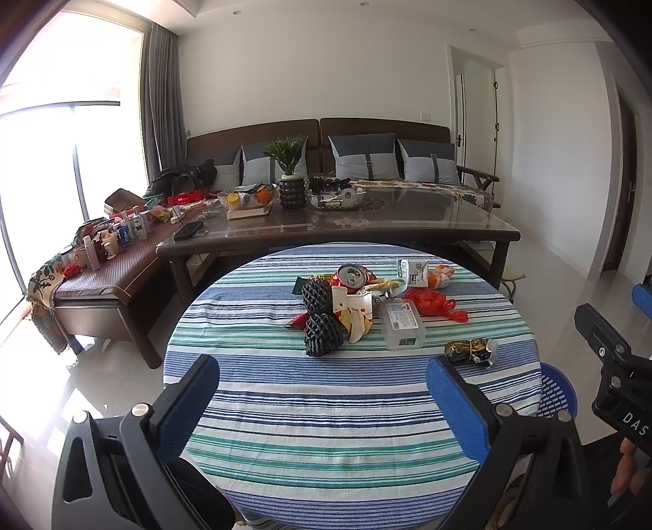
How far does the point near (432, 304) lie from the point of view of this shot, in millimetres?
398
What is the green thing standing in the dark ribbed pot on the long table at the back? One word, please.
Plant
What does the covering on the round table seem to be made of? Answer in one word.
Fabric
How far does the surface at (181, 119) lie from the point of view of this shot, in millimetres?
1787
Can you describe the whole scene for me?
A bright room has a round table in front, covered with a striped cloth and holding a small pile of mixed items and wrappers. Behind it are a long dark table, a brown sofa with gray and white cushions, and a bench cluttered with bottles and other things. Black gripper arms with blue pads reach in from the bottom and right edges.
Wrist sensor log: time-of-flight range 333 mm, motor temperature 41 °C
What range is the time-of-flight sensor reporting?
333 mm
